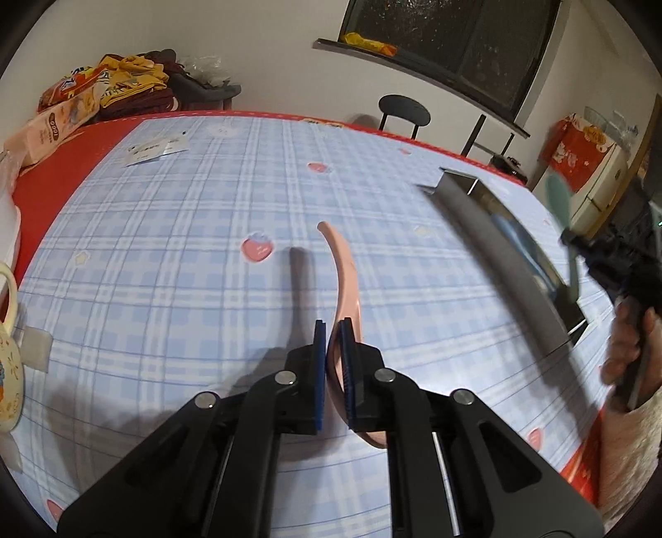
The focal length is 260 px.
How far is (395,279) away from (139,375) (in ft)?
0.653

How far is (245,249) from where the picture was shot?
7.43 inches

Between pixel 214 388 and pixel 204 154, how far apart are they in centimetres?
27.4

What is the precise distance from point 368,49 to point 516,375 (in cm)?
125.9

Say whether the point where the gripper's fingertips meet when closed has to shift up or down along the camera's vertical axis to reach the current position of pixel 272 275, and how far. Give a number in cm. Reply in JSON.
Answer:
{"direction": "up", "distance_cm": 2.8}

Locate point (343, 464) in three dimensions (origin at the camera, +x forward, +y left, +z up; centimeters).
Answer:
(10.7, -0.7, -10.7)

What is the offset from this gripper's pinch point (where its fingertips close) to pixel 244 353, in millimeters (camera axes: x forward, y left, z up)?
(7, 50, -17)

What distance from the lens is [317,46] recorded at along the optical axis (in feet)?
2.644

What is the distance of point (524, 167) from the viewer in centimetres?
150.2

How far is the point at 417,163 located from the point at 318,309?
0.358 m

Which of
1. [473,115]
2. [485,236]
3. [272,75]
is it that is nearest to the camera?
[485,236]

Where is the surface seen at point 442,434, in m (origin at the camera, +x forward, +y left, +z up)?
(0.062, -0.035, -0.053)

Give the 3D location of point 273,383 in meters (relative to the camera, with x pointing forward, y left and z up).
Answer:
(0.074, 0.018, -0.038)

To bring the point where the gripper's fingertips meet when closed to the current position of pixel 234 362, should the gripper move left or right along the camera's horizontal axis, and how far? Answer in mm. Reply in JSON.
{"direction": "left", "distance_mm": 55}

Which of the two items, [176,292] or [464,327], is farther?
[464,327]

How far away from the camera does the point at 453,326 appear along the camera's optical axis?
19.0 centimetres

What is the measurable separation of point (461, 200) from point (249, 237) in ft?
0.857

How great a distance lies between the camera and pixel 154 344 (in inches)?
4.80

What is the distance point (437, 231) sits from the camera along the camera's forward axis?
0.276 metres

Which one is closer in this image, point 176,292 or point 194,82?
point 176,292

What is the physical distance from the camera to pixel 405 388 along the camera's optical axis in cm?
7.1

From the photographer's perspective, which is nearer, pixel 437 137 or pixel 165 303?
pixel 165 303

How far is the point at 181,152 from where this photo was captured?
0.868ft

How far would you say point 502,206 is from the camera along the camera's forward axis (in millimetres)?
313

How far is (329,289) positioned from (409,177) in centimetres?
25.7

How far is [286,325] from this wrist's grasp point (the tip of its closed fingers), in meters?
0.039

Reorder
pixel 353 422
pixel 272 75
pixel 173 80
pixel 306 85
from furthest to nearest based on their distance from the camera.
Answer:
pixel 306 85 > pixel 272 75 > pixel 173 80 > pixel 353 422
